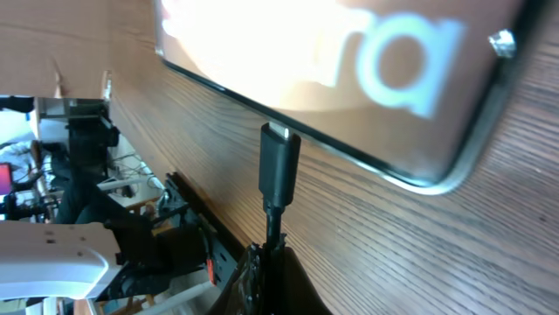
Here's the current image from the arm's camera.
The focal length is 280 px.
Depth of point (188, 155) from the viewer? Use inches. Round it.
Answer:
19
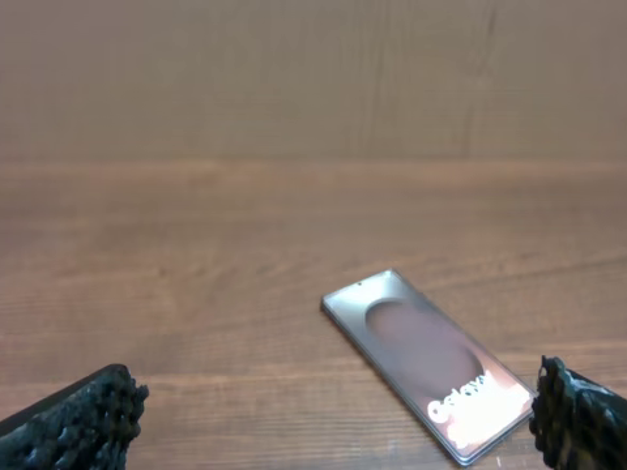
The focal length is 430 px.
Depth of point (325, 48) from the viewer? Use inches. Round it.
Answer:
22
